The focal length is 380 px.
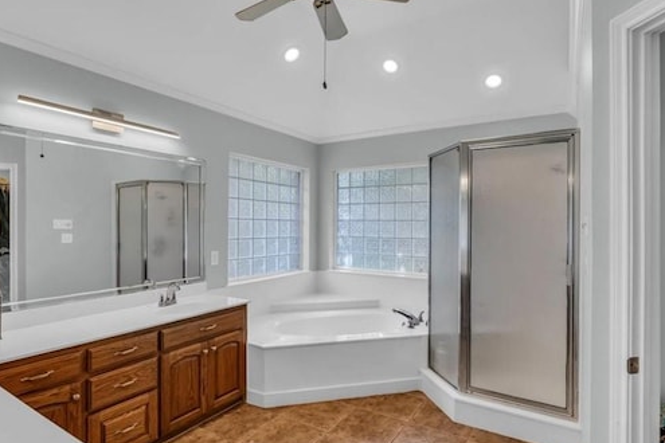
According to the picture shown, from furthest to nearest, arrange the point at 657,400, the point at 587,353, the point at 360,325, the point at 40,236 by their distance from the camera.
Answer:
the point at 360,325 → the point at 40,236 → the point at 587,353 → the point at 657,400

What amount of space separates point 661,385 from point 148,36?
3335 mm

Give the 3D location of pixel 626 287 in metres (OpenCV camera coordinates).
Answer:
(0.92, 0.21, 1.16)

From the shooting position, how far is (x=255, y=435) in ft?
8.26

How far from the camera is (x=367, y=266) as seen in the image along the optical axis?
450cm

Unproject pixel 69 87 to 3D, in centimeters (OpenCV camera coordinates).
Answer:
(-169, -86, 251)

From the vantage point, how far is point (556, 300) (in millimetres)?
2417

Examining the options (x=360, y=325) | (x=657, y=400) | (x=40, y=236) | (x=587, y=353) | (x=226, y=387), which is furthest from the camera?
(x=360, y=325)

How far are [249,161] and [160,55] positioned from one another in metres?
1.37

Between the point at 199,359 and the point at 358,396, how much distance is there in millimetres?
1300

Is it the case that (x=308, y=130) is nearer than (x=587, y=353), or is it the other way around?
(x=587, y=353)

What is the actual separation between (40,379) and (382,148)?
11.5ft

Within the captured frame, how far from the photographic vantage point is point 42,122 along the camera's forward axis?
2.38 metres

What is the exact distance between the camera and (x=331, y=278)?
4566mm

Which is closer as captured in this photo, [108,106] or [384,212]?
[108,106]

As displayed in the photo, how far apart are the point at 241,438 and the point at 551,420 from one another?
6.57 feet

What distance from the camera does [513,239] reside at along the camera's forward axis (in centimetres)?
257

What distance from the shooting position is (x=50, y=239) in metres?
2.38

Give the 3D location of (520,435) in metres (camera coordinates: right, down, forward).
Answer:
(1.24, 1.41, 2.46)

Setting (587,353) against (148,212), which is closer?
(587,353)

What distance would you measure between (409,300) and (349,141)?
1.93m

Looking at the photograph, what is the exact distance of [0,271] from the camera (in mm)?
2169

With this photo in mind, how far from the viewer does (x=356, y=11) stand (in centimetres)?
278
